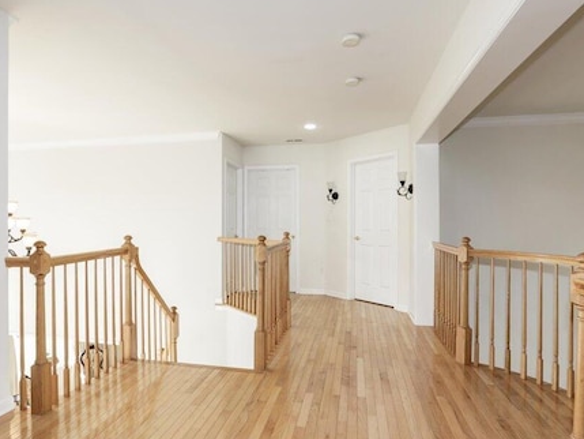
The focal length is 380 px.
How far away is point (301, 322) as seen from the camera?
4.53 metres

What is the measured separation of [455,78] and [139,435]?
2.93 metres

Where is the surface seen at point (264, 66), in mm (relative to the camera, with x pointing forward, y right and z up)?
(3104, -235, 1237)

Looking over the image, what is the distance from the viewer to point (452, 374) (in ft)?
9.95

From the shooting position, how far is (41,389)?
213 cm

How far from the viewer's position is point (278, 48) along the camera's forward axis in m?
2.80

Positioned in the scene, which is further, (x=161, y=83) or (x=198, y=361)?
(x=198, y=361)

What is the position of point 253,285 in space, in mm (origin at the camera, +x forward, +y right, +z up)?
(5029, -530, -887)

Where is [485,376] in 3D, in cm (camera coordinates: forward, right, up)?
(301, 146, -120)

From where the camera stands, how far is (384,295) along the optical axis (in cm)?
545

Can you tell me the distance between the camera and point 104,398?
7.74 ft

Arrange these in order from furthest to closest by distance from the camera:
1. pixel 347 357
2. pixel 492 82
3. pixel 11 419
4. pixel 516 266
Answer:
pixel 516 266 > pixel 347 357 > pixel 492 82 > pixel 11 419

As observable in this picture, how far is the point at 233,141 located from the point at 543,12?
452cm

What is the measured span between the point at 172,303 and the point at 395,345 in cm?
318

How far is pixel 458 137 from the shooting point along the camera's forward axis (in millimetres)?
5043

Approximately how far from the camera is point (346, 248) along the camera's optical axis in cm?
596

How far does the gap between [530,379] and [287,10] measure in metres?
3.12

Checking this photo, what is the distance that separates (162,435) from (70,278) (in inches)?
174

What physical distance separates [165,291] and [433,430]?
13.6ft

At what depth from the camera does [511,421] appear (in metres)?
2.31

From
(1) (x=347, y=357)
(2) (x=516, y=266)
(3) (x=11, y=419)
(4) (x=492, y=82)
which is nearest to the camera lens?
(3) (x=11, y=419)

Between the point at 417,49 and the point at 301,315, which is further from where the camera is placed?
the point at 301,315

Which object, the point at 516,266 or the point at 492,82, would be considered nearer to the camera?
the point at 492,82
